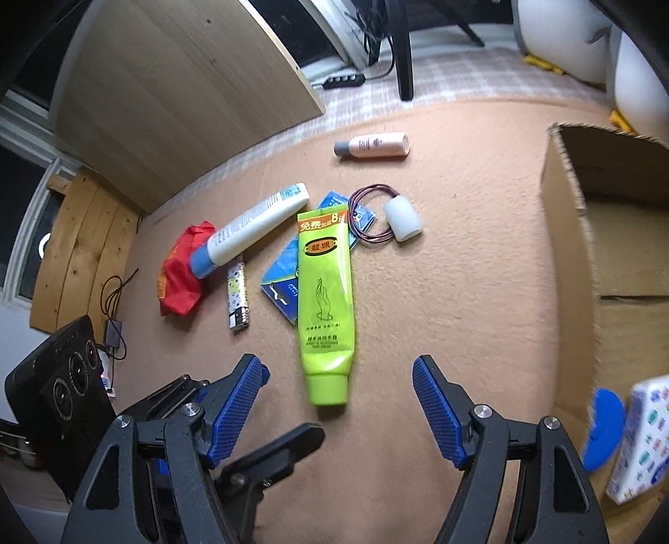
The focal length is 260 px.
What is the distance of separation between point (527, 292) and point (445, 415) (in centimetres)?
11.0

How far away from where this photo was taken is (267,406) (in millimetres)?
203

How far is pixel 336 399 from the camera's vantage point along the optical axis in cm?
15.3

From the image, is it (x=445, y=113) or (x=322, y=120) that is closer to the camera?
(x=445, y=113)

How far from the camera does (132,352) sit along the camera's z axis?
0.387m

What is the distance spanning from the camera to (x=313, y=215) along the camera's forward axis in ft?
0.705

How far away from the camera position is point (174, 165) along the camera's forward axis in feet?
1.270

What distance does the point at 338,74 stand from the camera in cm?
30.1

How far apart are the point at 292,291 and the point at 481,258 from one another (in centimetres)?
14.7

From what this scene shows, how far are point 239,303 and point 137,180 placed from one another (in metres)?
0.488

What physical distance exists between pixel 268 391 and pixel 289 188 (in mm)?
189

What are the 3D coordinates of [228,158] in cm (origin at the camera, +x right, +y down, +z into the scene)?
(-18.3, -22.3, 37.1)

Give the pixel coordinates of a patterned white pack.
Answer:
(639, 439)

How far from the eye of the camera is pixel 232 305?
24.0 cm

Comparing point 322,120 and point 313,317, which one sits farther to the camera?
point 322,120

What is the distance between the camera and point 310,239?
20.3cm

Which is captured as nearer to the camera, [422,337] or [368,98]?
[422,337]

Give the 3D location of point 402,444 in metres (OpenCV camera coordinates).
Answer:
(0.044, 0.102, 0.144)
